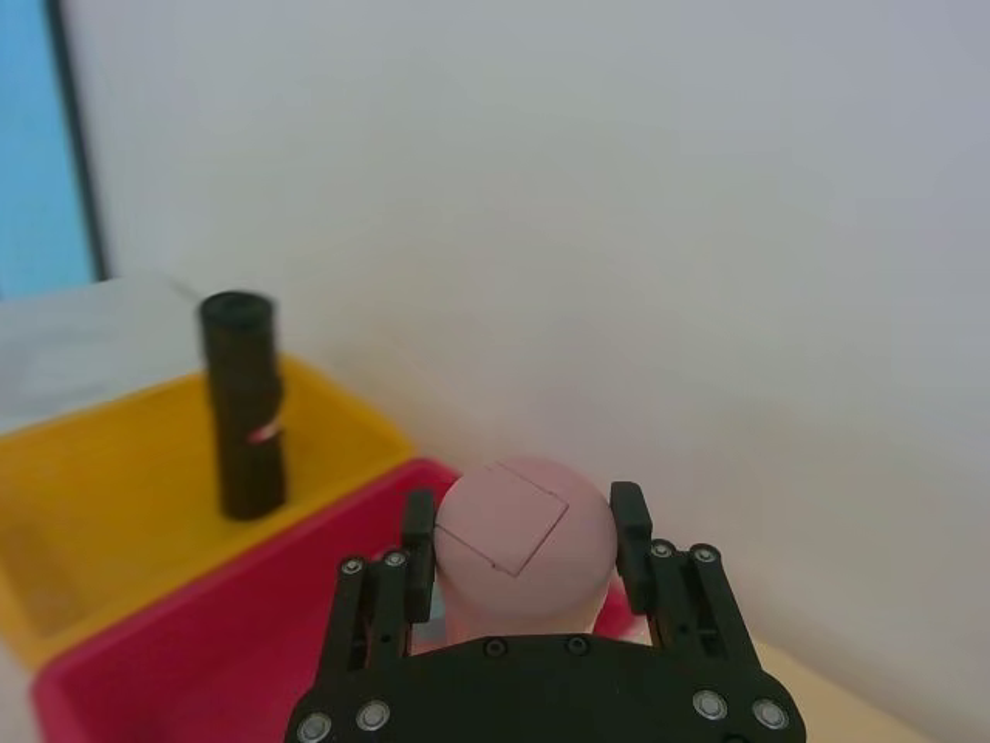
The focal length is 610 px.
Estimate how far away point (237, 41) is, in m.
0.458
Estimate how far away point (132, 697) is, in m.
0.245
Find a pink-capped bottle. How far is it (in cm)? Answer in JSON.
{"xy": [518, 542], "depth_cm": 15.7}
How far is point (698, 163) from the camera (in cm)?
25.6
